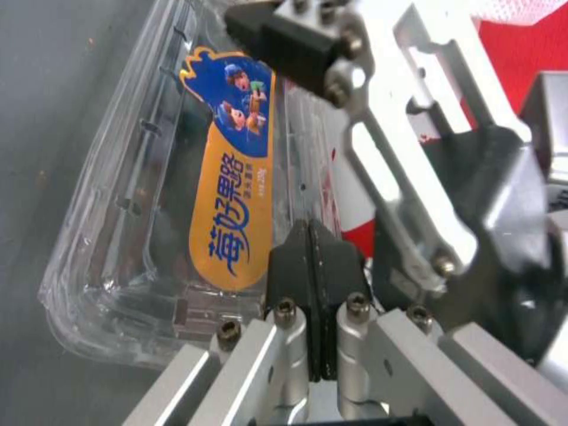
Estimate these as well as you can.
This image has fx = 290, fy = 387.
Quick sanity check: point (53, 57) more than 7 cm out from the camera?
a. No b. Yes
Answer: b
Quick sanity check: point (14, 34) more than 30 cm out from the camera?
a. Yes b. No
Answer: b
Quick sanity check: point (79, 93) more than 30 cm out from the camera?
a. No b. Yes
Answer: a
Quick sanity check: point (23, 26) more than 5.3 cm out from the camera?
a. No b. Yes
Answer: b
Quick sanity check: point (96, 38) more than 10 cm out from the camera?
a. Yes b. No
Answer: a
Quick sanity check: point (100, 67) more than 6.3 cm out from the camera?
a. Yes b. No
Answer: a
